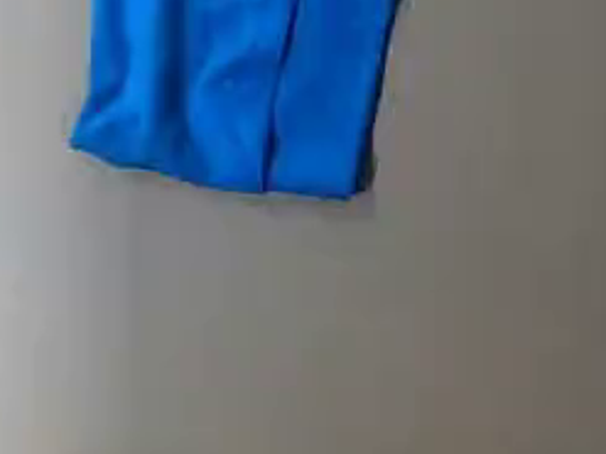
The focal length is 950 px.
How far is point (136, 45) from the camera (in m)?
0.546
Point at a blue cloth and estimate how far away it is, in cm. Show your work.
Pixel: (239, 55)
Opposite edges: (93, 11), (386, 42)
Span in pixels = √((386 - 93)² + (42 - 11)²) = 295 px
Physical span ≈ 17.0 cm
Depth = focal length × physical span / span in pixels = 950 × 17.0 / 295 = 54.7 cm
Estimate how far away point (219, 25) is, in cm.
54.8
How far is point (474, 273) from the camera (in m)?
0.576
